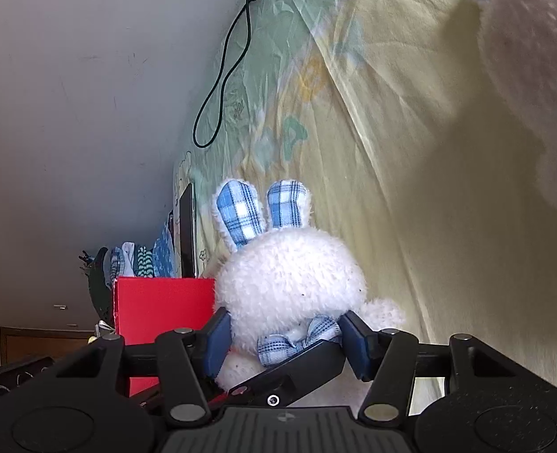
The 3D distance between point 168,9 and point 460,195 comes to 50.0 centimetres.
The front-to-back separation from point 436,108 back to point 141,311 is 15.9 centimetres.
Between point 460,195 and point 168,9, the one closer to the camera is point 460,195.
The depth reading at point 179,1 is 40.6 centimetres.
